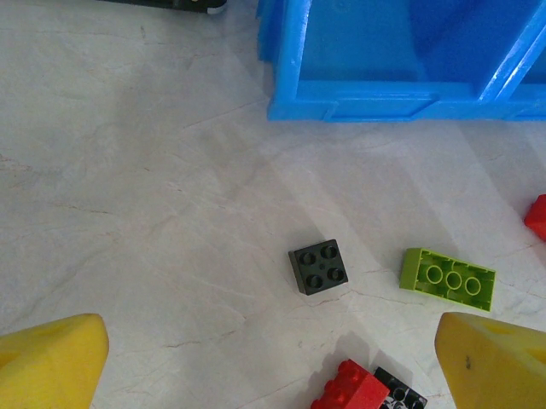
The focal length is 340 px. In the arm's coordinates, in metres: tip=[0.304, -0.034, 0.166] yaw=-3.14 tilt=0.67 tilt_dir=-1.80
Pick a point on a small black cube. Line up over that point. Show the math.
Small black cube: at (317, 264)
Spot straight below the gripper: (232, 296)
Error right in the picture ≈ 0.057 m
Error up in the picture ≈ 0.022 m
Picture right, in the arm's axes = (cos(yaw), sin(yaw)) = (cos(-3.14), sin(-3.14)) = (-1.000, -0.002)
Picture up, in the arm's axes = (-sin(yaw), cos(yaw)) = (0.002, -1.000)
Move = error right · picture right + error up · picture up = 0.057 · (-1.000, -0.002) + 0.022 · (0.002, -1.000) = (-0.057, -0.022) m
Target = tip + move = (0.304, -0.034) + (-0.057, -0.022) = (0.247, -0.056) m
Distance to move = √((-0.057)² + (-0.022)²) = 0.061 m
Lined up before the move (within 0.02 m)? 0.061 ≥ 0.02, so no
